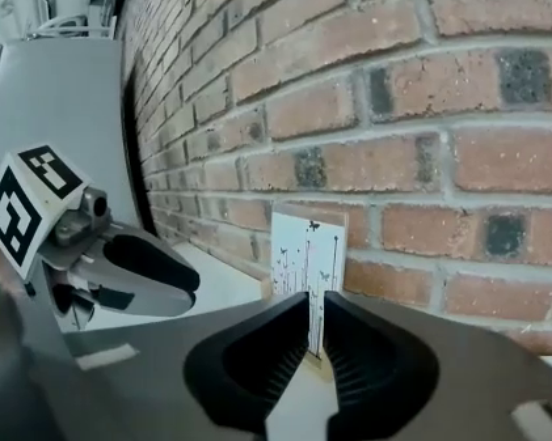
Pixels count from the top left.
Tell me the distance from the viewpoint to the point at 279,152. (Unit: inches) 8.6
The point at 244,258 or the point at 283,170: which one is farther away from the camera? point at 244,258
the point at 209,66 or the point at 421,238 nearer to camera point at 421,238
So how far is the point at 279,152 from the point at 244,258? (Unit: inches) 8.1
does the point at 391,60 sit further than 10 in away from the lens no
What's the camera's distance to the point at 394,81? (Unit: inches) 4.4
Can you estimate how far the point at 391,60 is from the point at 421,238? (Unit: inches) 5.9
